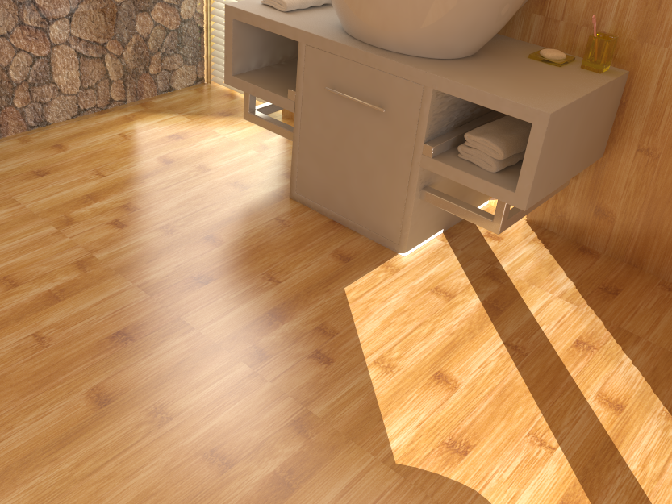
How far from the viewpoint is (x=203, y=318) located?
1.83 m

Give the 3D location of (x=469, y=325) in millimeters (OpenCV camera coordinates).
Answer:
(355, 195, 1911)

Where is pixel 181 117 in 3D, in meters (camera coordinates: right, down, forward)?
(-0.63, -0.55, 2.89)

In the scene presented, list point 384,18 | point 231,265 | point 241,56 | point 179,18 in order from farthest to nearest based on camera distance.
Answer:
point 179,18 > point 241,56 > point 231,265 > point 384,18

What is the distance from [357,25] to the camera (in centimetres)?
199

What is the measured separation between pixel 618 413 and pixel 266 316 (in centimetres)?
88

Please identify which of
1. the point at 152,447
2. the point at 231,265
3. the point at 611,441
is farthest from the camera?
the point at 231,265

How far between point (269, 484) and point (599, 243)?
1.37 metres

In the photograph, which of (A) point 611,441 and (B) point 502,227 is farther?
(B) point 502,227

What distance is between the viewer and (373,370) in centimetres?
173

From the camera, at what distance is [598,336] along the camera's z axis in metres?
1.92

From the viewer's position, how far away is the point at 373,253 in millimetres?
2163

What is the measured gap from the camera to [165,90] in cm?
304

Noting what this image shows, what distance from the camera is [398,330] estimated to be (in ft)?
6.13

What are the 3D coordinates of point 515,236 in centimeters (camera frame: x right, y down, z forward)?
(58, -5, 232)

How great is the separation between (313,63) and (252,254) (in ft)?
1.95

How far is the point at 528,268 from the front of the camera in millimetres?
2166

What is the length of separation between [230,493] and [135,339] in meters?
0.52

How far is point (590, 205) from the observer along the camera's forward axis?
225cm

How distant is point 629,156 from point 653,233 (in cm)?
24

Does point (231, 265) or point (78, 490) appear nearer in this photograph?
point (78, 490)

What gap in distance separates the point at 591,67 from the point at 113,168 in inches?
62.1

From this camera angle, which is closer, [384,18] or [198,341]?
[198,341]
